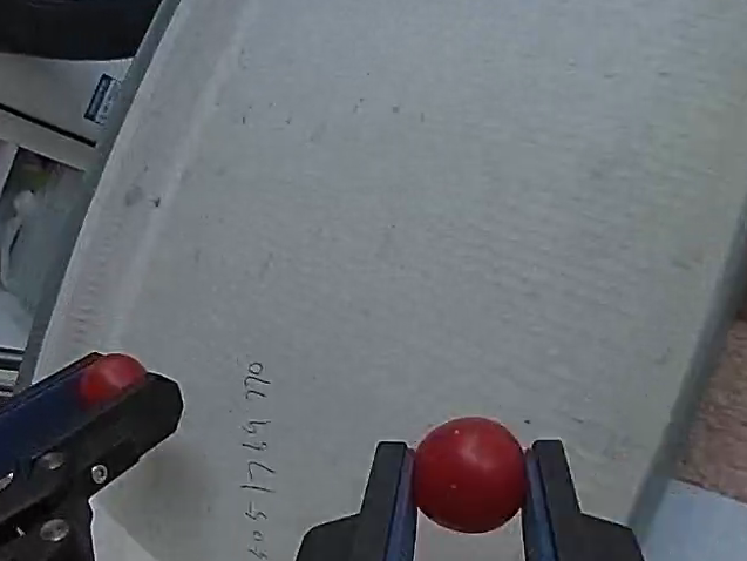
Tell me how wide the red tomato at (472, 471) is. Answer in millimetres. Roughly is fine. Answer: 18
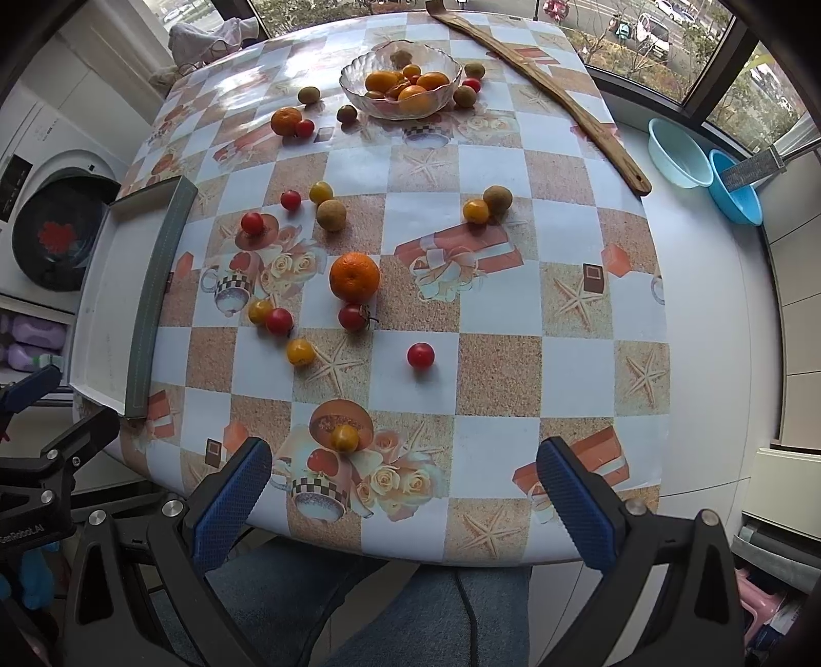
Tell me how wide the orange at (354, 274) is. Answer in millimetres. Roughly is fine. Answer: 38
